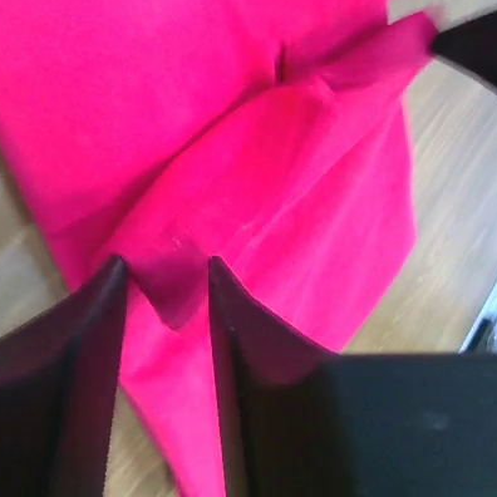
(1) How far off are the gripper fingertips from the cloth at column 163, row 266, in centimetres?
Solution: 1.3 centimetres in a straight line.
